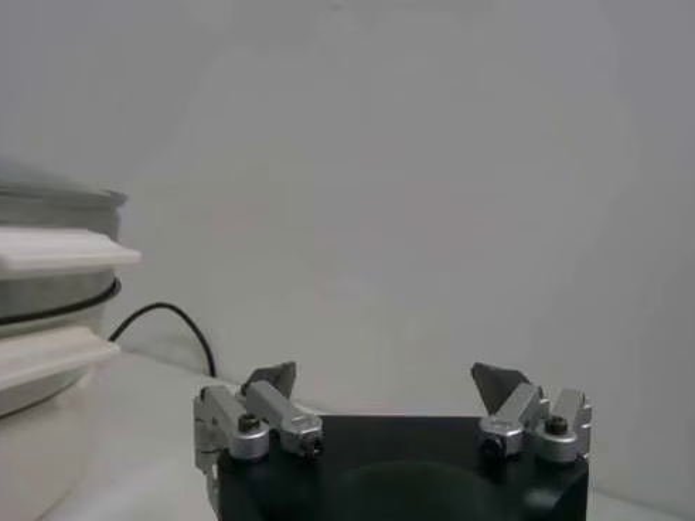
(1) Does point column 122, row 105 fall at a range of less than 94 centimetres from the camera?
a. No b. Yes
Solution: b
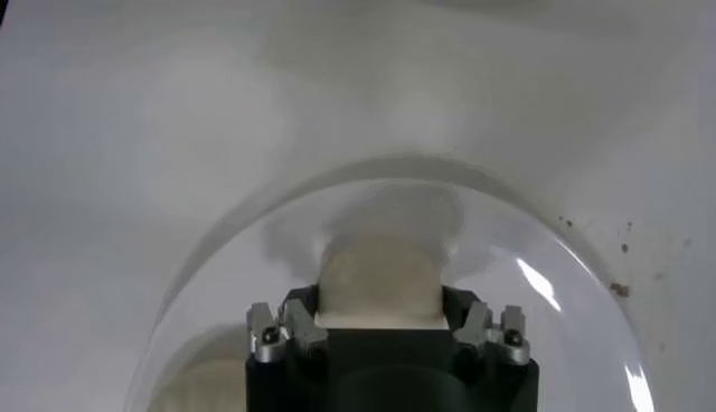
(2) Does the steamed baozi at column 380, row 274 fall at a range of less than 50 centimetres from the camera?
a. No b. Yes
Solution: b
